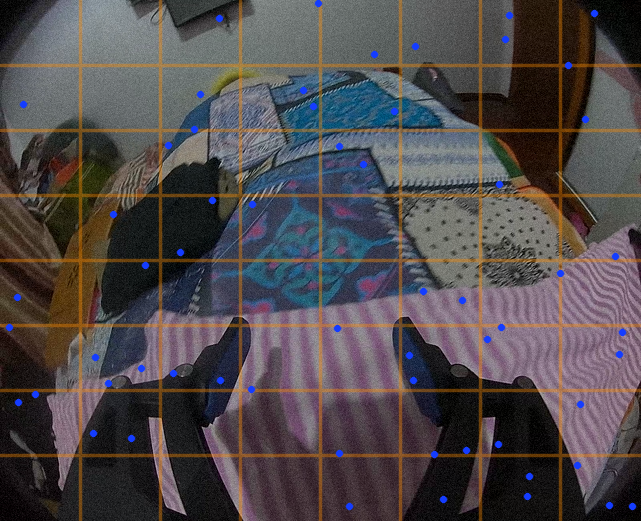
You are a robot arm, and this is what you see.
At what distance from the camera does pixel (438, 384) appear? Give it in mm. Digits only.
66
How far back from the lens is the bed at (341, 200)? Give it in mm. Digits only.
253
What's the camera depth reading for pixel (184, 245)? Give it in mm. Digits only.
264
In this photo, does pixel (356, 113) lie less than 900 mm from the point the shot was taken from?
Yes
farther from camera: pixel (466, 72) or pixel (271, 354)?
pixel (466, 72)
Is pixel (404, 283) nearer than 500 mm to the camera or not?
Yes
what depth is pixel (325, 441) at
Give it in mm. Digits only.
105
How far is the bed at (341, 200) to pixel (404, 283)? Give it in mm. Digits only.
111
